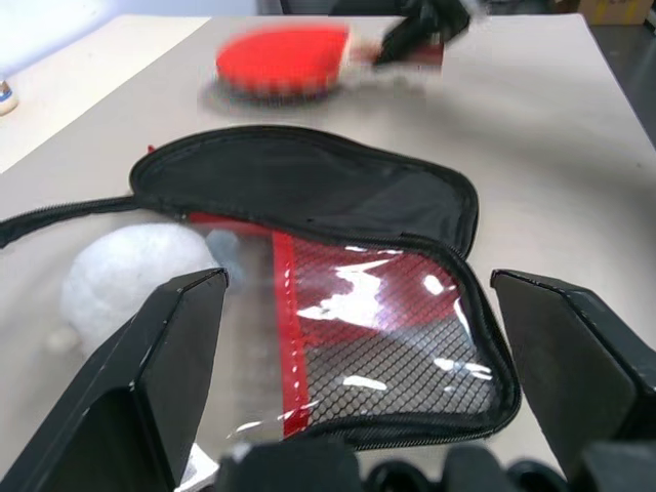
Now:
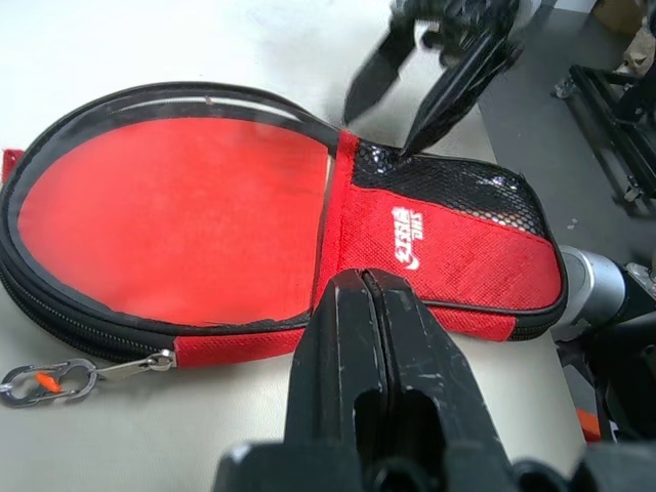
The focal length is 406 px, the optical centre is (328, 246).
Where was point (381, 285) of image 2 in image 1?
on the gripper
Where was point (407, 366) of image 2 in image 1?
on the gripper
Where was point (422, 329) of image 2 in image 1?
on the gripper
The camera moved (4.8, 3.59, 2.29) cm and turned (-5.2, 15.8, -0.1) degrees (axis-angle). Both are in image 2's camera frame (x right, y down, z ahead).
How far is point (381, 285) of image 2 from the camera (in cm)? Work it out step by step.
In image 1: it moves with the camera, so can't triangulate
Depth: about 8.1 cm
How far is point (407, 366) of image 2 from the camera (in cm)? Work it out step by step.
In image 1: it moves with the camera, so can't triangulate
Depth: about 6.2 cm
